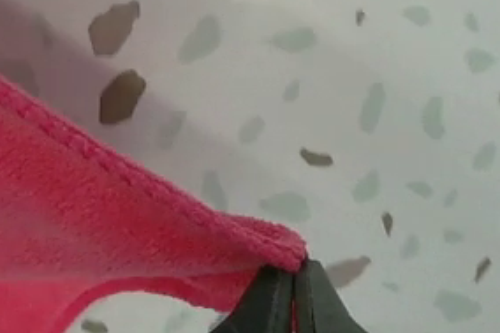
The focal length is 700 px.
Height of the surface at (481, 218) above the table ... 0.0 cm.
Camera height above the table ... 22.8 cm.
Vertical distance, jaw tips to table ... 10.6 cm.
